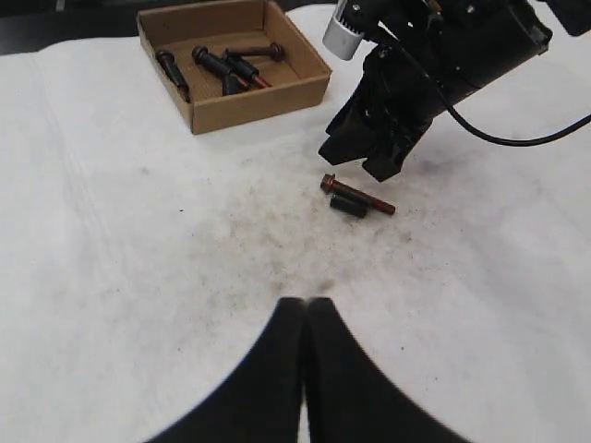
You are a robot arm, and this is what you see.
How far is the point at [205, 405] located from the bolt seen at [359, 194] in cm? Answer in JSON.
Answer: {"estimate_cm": 36.0}
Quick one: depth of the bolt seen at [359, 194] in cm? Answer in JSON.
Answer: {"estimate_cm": 42.0}
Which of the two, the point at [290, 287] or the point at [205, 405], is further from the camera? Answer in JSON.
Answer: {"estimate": "point at [290, 287]"}
